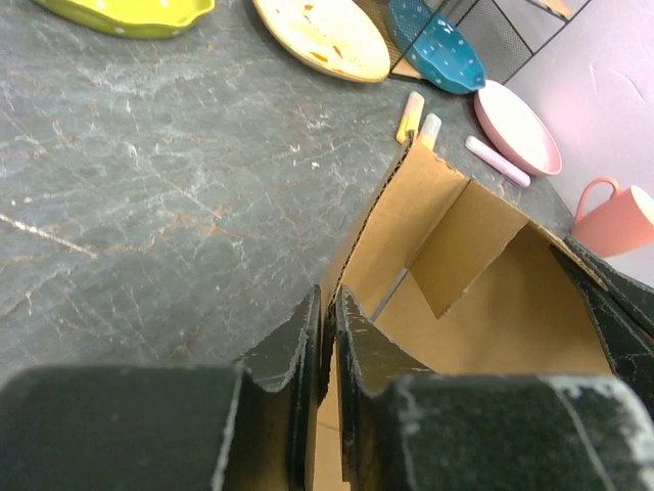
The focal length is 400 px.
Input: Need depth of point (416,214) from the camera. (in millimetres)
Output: approx. 195 mm
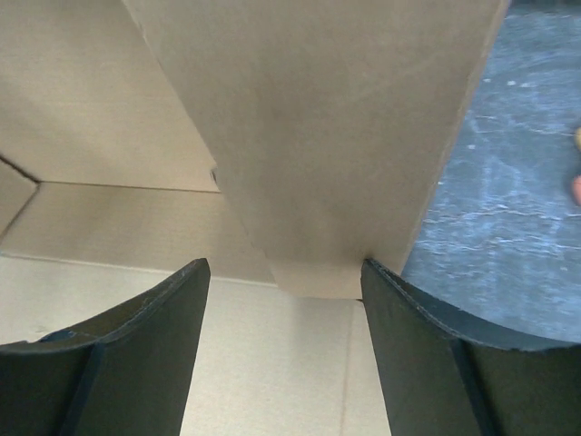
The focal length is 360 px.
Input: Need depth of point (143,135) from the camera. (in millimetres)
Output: approx. 198 mm
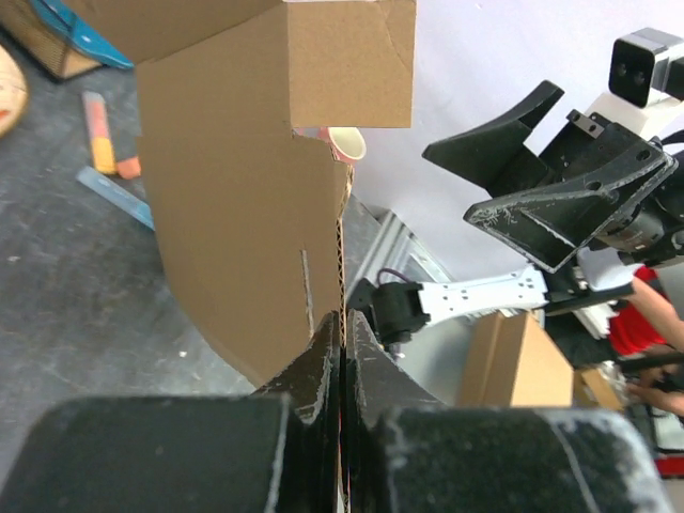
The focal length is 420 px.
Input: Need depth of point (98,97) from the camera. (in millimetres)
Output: approx. 548 mm
